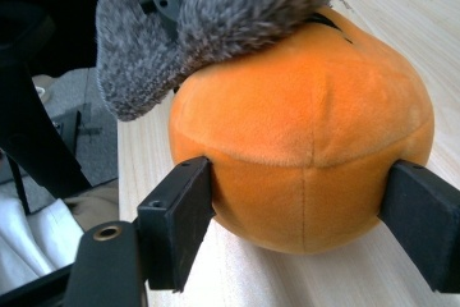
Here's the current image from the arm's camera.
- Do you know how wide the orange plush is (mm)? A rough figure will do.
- 78 mm
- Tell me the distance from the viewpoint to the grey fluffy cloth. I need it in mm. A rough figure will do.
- 94 mm
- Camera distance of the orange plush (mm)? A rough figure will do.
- 79 mm
